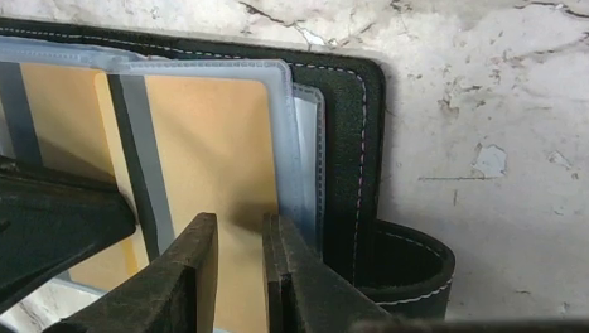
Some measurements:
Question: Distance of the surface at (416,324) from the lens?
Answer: About 3.5 centimeters.

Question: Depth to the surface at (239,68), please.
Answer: Approximately 13.3 centimeters.

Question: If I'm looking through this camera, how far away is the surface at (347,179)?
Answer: 13.2 centimeters or so.

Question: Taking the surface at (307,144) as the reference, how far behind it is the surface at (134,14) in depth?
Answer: Around 2.3 centimeters deeper.

